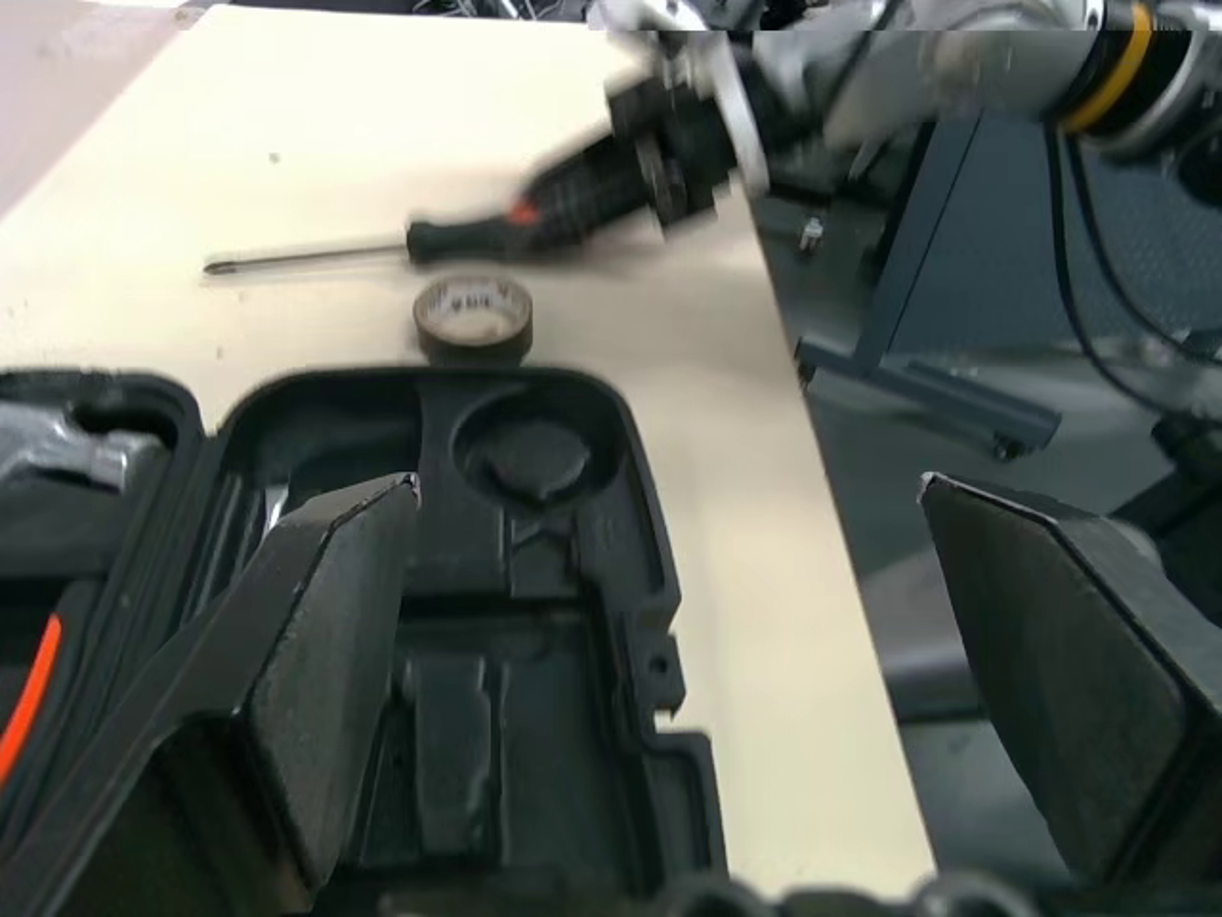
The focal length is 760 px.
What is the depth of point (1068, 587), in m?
0.073
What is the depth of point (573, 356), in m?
0.321
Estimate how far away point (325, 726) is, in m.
0.071
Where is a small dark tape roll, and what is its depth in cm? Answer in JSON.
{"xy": [472, 319], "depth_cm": 31.7}
